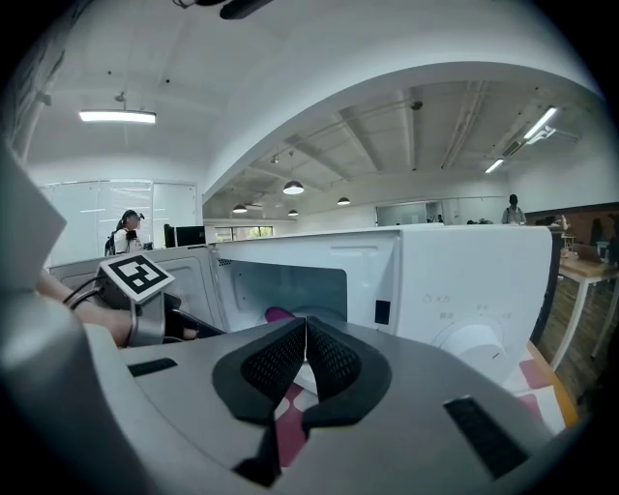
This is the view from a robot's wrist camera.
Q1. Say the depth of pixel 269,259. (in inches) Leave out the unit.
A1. 7.3

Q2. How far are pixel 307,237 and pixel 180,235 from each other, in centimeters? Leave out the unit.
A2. 192.2

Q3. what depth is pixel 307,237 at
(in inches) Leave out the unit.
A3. 5.9

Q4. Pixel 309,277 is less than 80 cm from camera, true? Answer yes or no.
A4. yes

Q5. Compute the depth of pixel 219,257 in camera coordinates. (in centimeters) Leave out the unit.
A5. 28.4

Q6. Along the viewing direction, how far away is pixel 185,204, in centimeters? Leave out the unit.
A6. 263.7

